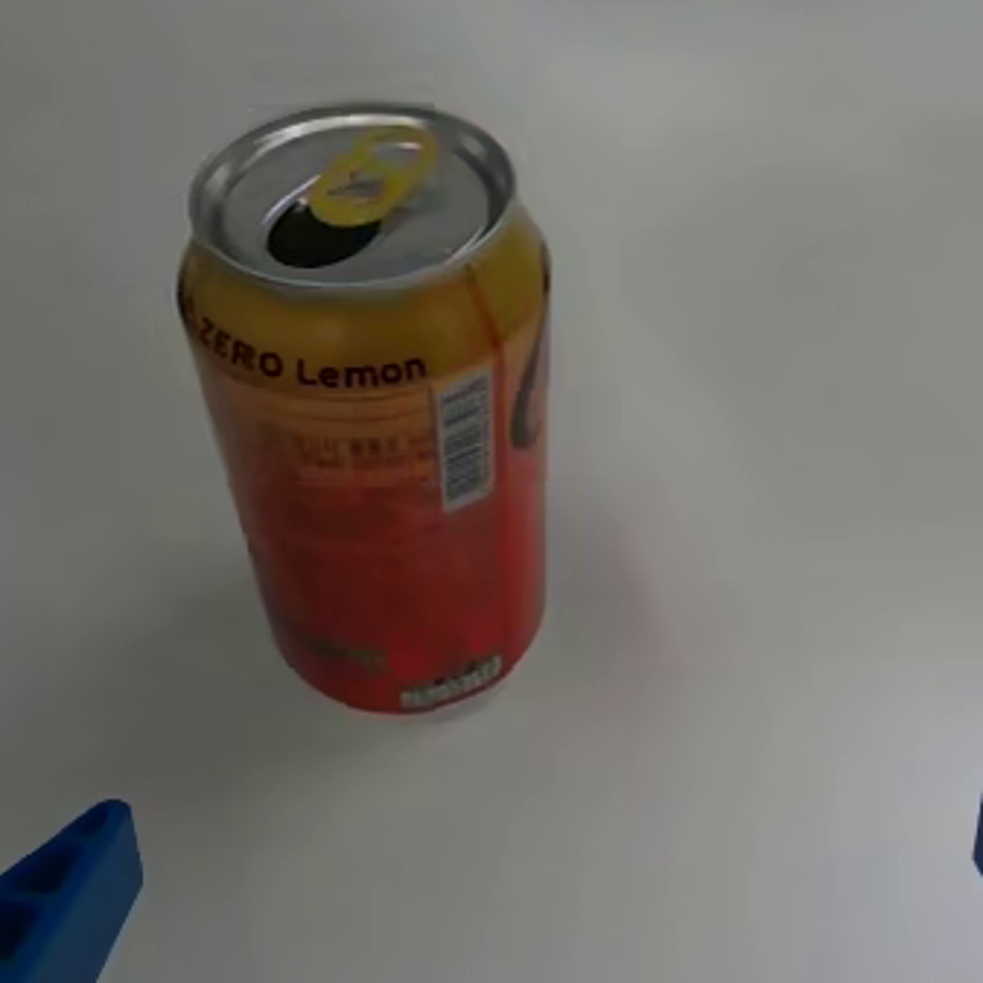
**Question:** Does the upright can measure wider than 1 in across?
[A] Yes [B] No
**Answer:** [A]

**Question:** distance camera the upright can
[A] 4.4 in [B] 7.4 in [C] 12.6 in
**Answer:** [B]

